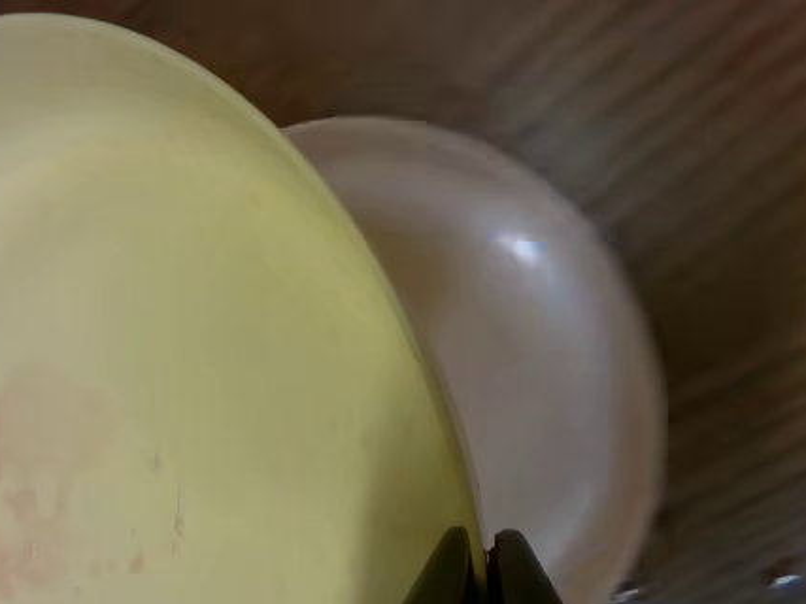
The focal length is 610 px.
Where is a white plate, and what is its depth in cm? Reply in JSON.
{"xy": [493, 255], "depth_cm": 19.5}
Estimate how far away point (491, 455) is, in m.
0.206
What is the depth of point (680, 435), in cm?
19.4
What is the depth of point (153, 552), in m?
0.118
